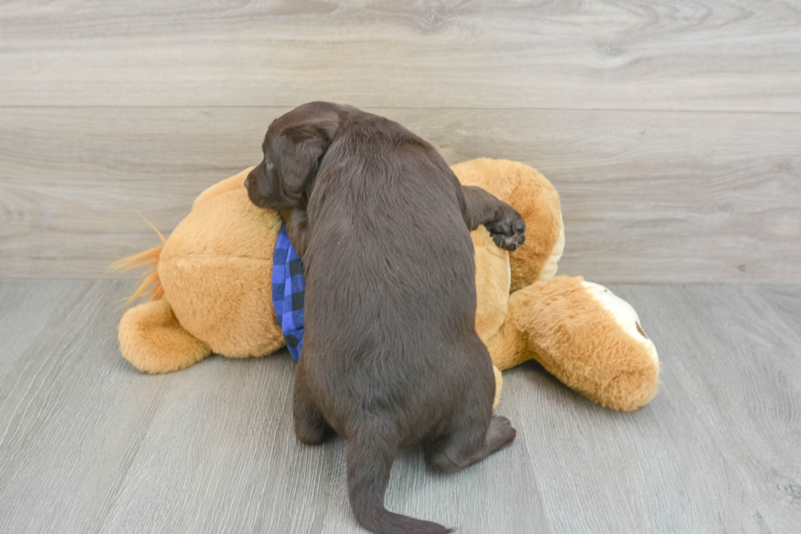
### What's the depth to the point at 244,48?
0.763 m

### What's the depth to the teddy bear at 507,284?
0.703 m

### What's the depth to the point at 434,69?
0.767 m

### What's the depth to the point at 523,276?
0.737 m

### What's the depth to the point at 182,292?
0.707 m

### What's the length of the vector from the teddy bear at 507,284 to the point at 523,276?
0.040 m

